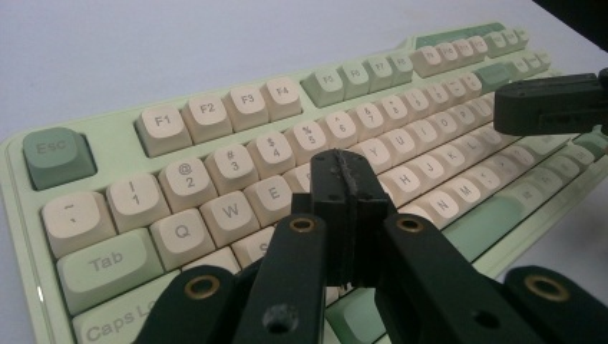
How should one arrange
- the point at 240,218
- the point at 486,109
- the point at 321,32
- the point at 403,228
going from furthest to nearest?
the point at 321,32 → the point at 486,109 → the point at 240,218 → the point at 403,228

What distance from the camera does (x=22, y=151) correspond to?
11.2 cm

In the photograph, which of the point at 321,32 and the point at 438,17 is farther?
the point at 438,17

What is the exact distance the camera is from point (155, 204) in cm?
10.8

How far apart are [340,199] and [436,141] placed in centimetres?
11.5

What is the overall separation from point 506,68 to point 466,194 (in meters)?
0.141

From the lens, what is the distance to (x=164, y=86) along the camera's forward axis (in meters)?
0.185

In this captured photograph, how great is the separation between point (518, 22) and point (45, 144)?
0.476 meters

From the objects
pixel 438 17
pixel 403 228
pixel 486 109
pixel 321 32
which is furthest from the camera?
pixel 438 17

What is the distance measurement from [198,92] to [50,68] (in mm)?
81

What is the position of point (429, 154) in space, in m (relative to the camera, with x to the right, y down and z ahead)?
(0.067, -0.009, 0.163)

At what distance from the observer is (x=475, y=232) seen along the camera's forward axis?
14.2cm

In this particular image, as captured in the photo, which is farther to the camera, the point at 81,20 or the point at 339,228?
the point at 81,20

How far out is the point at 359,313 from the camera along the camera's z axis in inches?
4.30

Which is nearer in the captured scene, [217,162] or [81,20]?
[217,162]

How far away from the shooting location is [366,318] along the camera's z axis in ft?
0.357

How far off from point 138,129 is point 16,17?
14.2 cm

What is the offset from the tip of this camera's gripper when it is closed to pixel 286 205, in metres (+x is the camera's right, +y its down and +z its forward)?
(-0.017, 0.007, 0.011)

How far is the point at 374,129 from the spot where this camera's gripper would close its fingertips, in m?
0.060

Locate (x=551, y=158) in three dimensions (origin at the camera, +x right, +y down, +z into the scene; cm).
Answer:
(15.3, -0.8, 18.9)

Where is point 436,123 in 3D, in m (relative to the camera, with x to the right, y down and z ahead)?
(0.076, -0.027, 0.174)

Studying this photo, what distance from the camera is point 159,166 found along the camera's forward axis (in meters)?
0.123

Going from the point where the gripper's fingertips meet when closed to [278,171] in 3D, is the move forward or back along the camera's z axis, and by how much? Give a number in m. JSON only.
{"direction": "forward", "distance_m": 0.021}

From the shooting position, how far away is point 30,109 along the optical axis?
0.511 ft

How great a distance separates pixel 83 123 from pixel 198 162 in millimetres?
50

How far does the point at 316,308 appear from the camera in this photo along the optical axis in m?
0.049

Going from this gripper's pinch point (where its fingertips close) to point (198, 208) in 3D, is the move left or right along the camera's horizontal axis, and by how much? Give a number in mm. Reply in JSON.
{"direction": "left", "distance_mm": 51}
